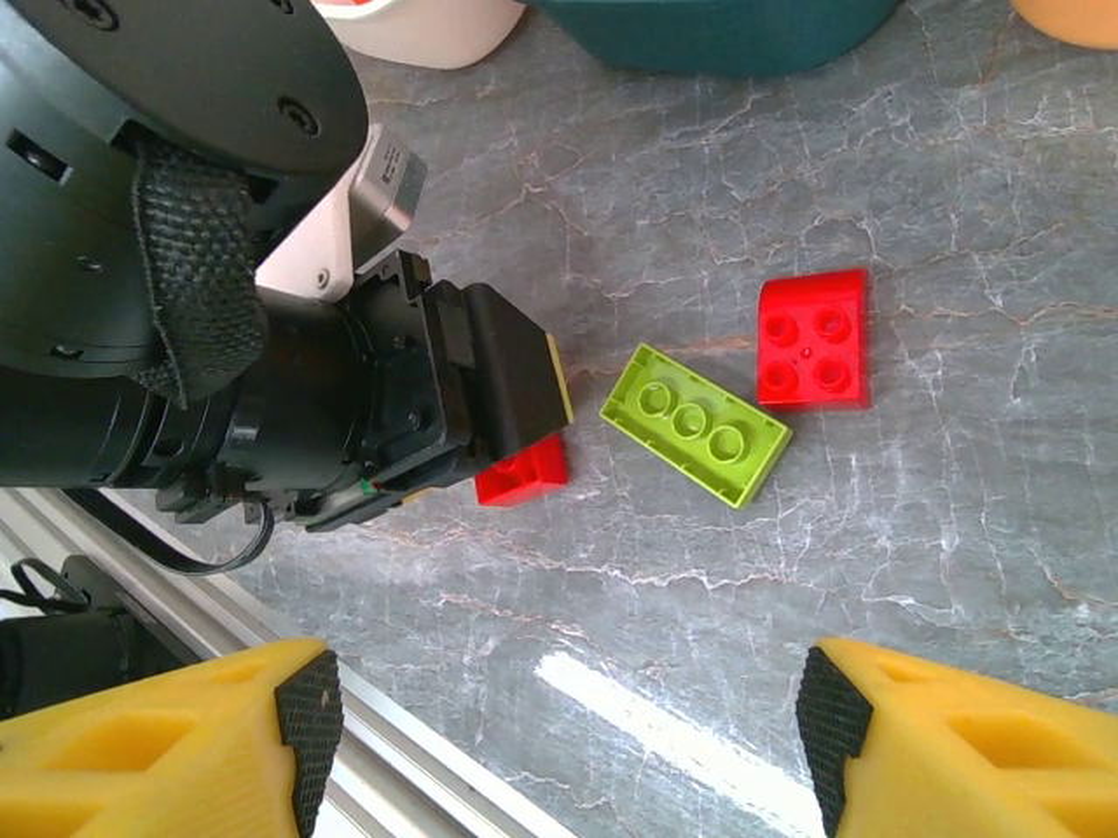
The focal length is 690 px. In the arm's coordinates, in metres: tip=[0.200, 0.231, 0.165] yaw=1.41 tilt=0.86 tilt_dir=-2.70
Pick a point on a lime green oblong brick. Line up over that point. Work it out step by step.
Lime green oblong brick: pixel (696, 426)
Spot straight below the gripper: (831, 610)
Offset right in the image: about -0.040 m
Offset up in the image: about 0.062 m
Image right, in the arm's axes = (cos(yaw), sin(yaw)) = (cos(1.41), sin(1.41)) = (0.160, 0.987)
Image up, in the arm's axes = (-sin(yaw), cos(yaw)) = (-0.987, 0.160)
Move = offset right * image right + offset up * image up = -0.040 * (0.160, 0.987) + 0.062 * (-0.987, 0.160) = (-0.068, -0.030) m
Target = tip + move = (0.200, 0.231) + (-0.068, -0.030) = (0.132, 0.201) m
Distance to move = sqrt((-0.068)^2 + (-0.030)^2) = 0.074 m
Lined up to begin with (within 0.02 m)? 0.074 >= 0.02, so no
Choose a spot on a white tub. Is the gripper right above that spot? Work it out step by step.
White tub: pixel (425, 34)
Spot straight below the gripper: (831, 610)
Offset right in the image: about -0.149 m
Offset up in the image: about 0.254 m
Image right, in the arm's axes = (cos(yaw), sin(yaw)) = (cos(1.41), sin(1.41)) = (0.160, 0.987)
Image up, in the arm's axes = (-sin(yaw), cos(yaw)) = (-0.987, 0.160)
Move = offset right * image right + offset up * image up = -0.149 * (0.160, 0.987) + 0.254 * (-0.987, 0.160) = (-0.275, -0.106) m
Target = tip + move = (0.200, 0.231) + (-0.275, -0.106) = (-0.075, 0.125) m
Distance to move = sqrt((-0.275)^2 + (-0.106)^2) = 0.295 m
Lined up (within 0.02 m)? 0.295 >= 0.02, so no
